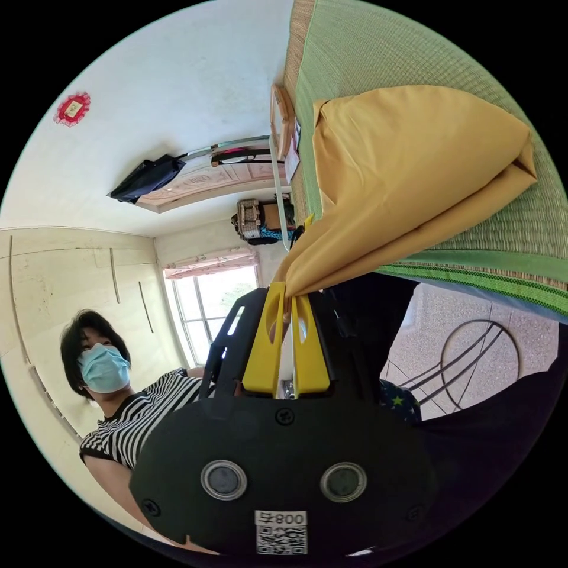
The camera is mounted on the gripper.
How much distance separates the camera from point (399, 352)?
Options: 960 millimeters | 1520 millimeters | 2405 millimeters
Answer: 960 millimeters
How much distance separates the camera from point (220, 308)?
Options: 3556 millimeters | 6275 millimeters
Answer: 3556 millimeters
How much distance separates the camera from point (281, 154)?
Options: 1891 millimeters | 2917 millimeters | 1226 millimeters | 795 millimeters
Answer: 795 millimeters
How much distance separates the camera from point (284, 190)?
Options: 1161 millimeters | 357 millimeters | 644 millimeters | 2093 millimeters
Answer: 2093 millimeters
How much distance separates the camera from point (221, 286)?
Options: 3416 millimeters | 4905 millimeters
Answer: 3416 millimeters
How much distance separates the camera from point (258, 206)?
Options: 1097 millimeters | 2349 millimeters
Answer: 2349 millimeters
